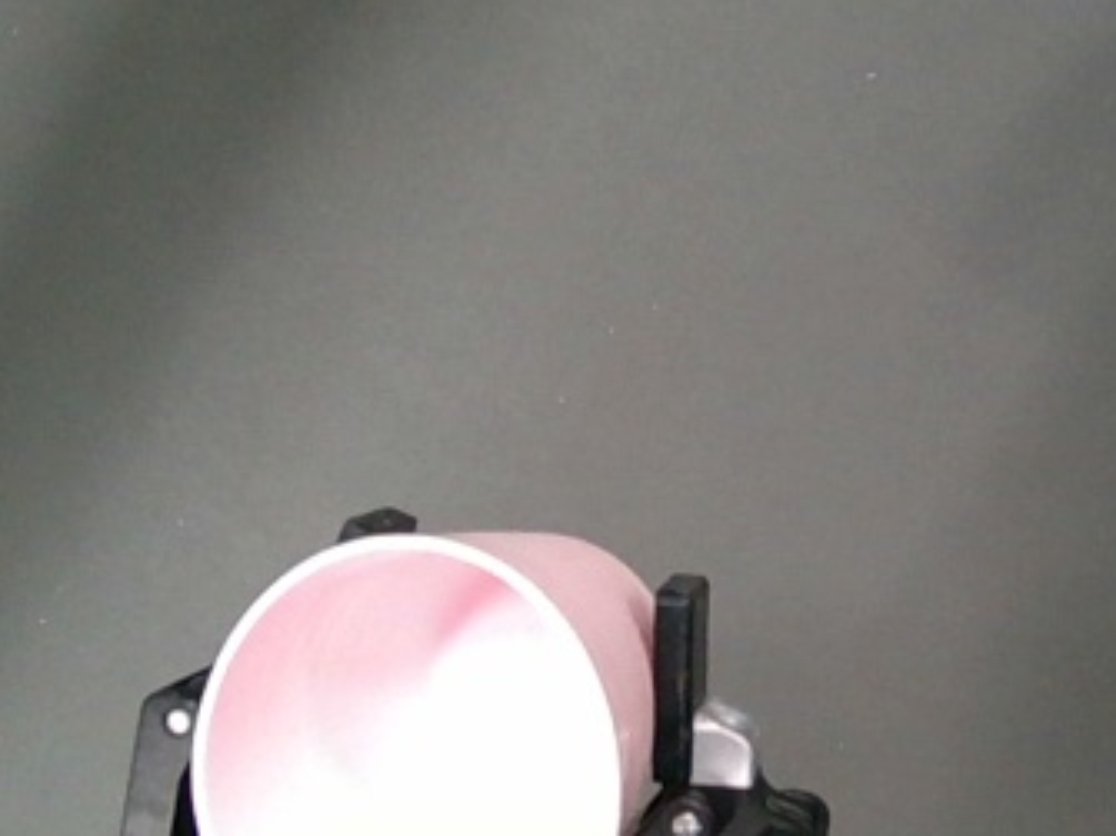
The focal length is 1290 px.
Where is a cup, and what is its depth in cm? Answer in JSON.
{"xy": [421, 771], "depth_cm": 25.4}
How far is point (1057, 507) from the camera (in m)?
0.614
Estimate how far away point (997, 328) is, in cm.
59.0
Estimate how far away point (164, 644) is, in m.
0.675
